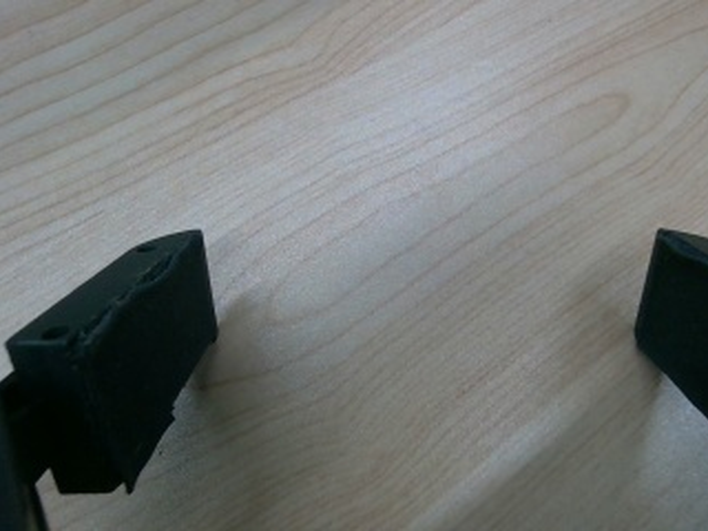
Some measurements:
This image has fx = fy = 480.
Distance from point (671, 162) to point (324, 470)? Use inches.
4.3 in

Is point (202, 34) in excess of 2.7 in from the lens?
Yes

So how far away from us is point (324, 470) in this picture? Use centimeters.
9.2 cm

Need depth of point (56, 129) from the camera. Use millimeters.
129 mm

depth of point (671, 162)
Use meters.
0.113 m

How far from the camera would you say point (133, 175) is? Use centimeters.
12.2 cm

